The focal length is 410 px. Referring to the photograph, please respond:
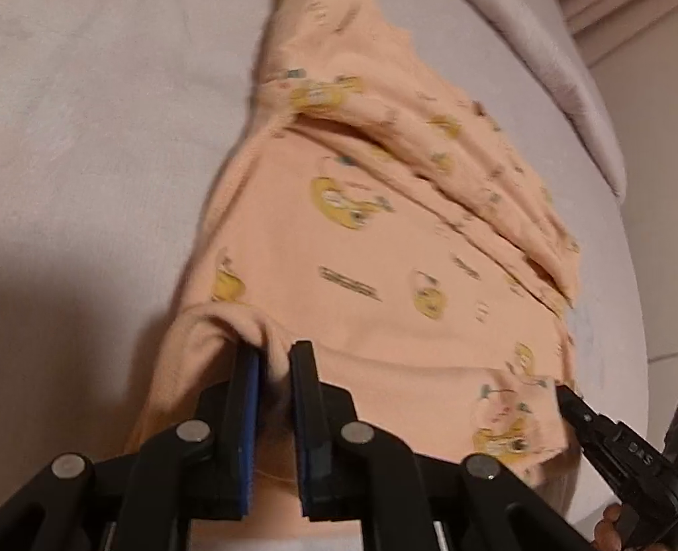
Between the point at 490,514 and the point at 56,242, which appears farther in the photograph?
the point at 56,242

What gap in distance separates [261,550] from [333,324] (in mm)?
93

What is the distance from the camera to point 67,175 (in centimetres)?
11.3

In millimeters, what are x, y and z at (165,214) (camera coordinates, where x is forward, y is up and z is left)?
(134, 21, 61)

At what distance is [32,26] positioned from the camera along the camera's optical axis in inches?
4.33

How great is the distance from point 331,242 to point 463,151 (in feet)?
0.514

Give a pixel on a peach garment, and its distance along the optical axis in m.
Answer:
(377, 249), 0.196 m

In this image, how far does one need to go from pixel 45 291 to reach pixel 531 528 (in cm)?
13.8

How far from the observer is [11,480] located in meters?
0.077

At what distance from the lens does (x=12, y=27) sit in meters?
0.104

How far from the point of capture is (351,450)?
7.5cm

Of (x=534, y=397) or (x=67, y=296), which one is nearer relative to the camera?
(x=67, y=296)

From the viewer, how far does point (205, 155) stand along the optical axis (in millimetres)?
151

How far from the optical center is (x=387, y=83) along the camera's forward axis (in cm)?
23.3

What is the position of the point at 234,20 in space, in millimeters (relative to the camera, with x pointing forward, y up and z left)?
(184, 139, 53)

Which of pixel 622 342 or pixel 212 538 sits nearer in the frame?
pixel 212 538

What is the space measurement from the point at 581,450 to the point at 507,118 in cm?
35.7

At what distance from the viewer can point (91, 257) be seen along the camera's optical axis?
0.113 meters
